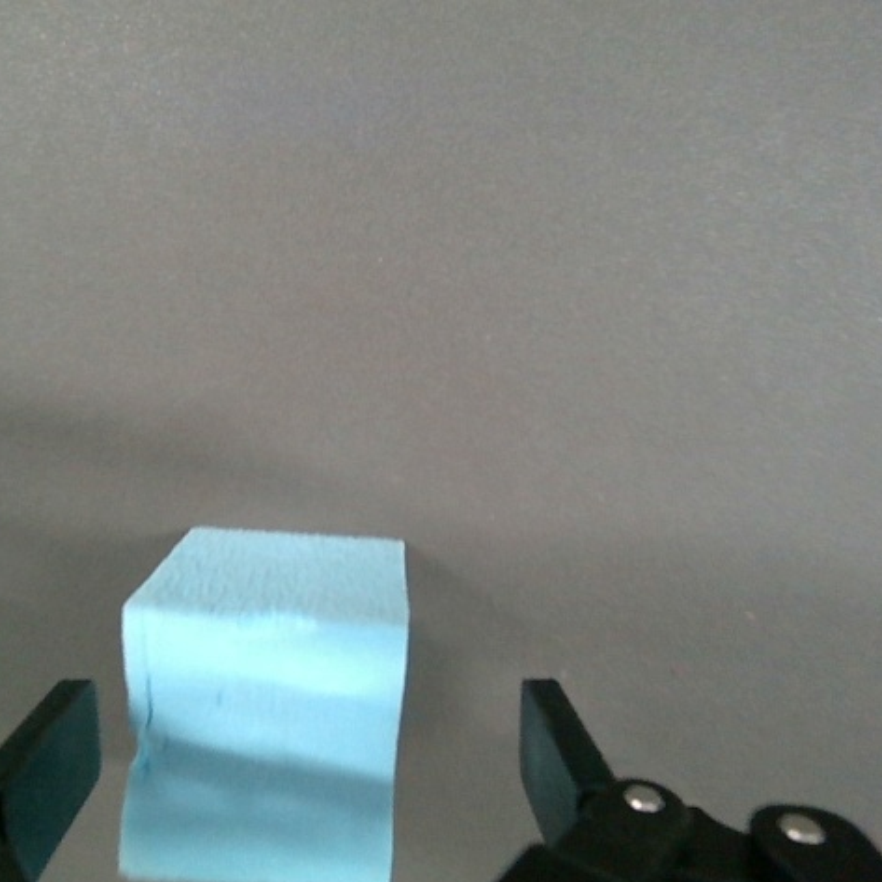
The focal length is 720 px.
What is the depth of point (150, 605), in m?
0.14
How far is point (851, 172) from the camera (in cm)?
17.7
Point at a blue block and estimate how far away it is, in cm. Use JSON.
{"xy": [265, 638], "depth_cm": 14.0}
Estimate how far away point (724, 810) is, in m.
0.21
